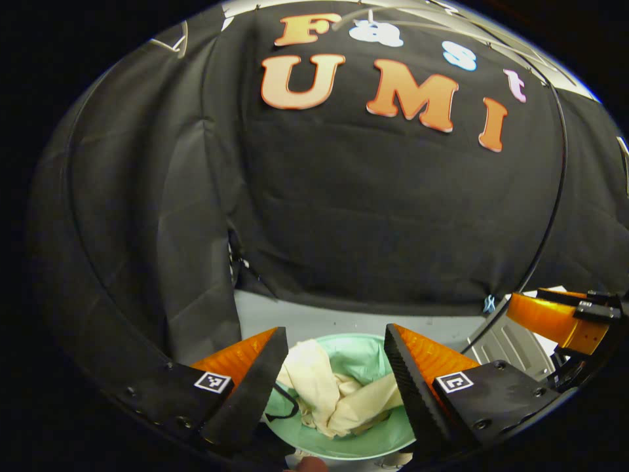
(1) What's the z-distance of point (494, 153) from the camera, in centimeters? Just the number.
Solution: 56.6
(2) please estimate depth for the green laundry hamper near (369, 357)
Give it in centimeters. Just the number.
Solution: 43.3
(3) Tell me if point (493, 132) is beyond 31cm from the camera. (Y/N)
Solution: Y.
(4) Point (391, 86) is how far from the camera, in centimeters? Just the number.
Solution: 54.0
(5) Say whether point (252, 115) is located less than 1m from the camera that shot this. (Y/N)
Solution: Y.
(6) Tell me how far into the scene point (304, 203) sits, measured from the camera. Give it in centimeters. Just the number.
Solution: 86.4
